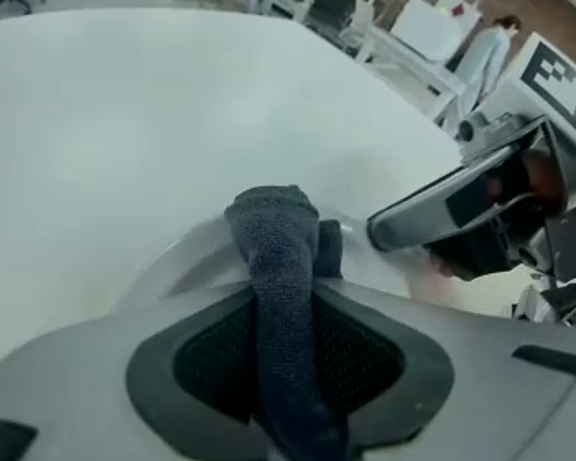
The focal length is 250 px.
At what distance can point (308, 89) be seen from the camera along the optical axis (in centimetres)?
30.5

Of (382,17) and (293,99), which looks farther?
(382,17)

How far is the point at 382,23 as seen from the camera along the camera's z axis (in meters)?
2.942

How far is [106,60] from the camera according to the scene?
16.5 cm

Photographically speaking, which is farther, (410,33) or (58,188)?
(410,33)

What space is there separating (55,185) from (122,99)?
0.308 ft

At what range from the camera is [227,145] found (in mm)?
195

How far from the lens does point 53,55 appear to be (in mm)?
137

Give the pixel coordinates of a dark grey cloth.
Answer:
[283, 293]

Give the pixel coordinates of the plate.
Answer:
(176, 259)

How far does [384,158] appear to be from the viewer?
30.6cm

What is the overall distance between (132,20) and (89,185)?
0.827 feet

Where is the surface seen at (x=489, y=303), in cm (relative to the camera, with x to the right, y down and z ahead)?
(22.9, 9.8, 25.4)

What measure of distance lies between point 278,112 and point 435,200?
0.186 m

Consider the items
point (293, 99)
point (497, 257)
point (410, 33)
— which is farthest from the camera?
point (410, 33)

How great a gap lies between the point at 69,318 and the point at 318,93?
1.161 feet

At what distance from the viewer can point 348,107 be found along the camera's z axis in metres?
0.331

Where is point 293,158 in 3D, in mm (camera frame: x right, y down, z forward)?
(6, -66, 227)

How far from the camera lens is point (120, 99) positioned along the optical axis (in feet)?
0.525
